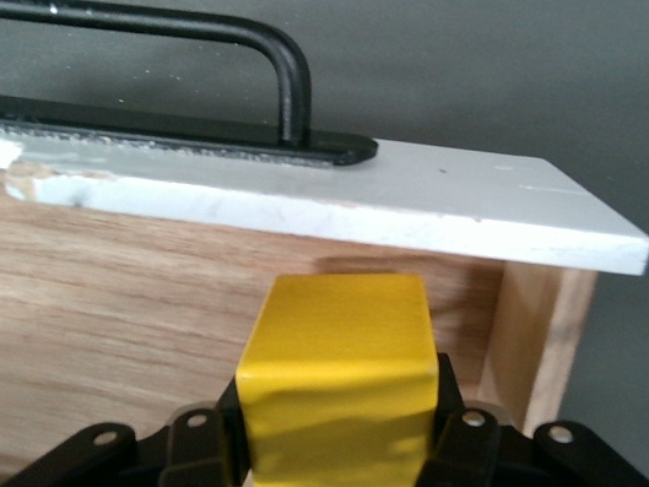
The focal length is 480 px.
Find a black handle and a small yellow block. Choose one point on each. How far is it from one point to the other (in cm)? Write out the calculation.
Black handle: at (271, 42), depth: about 11.8 cm
Small yellow block: at (336, 377), depth: about 11.0 cm
Gap in the image plane: about 8.3 cm
Depth gap = 11.8 - 11.0 = 0.8 cm
Straight-line distance = sqrt(gap in the image plane^2 + depth gap^2) = sqrt(8.3^2 + 0.8^2) = 8.3 cm
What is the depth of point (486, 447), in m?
0.104
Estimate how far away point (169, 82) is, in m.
0.269
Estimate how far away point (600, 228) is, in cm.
10.5
